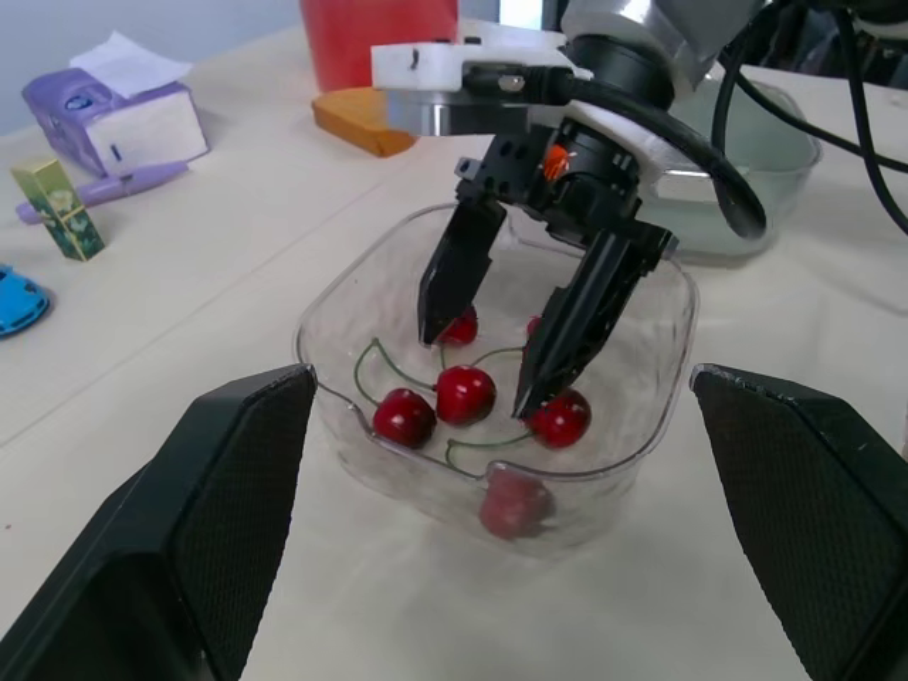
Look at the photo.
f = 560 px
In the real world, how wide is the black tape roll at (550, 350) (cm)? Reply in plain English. No black tape roll in view, so I can't say.
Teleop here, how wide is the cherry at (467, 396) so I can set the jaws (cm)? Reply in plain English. The real-world width of the cherry at (467, 396) is close to 3.0 centimeters.
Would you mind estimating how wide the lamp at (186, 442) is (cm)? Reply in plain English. This image doesn't seem to have a lamp in it.
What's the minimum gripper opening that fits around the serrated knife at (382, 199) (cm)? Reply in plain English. I'd need a view that shows the serrated knife, and this one doesn't.
